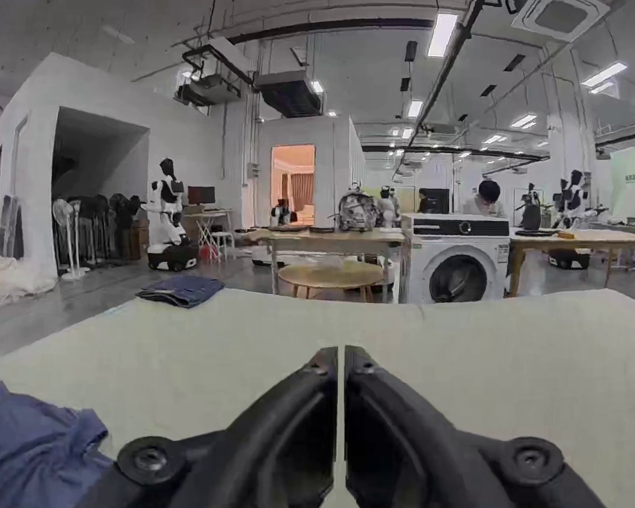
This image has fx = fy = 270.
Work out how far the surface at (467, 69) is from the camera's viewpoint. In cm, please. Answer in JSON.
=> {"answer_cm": 605.9}
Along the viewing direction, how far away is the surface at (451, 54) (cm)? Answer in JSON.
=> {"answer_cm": 346.2}
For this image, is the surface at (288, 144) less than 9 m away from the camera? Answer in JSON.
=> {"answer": true}
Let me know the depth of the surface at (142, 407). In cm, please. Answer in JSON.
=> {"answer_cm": 37.2}
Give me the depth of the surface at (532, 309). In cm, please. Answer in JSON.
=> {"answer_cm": 73.8}
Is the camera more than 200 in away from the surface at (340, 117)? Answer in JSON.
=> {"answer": true}
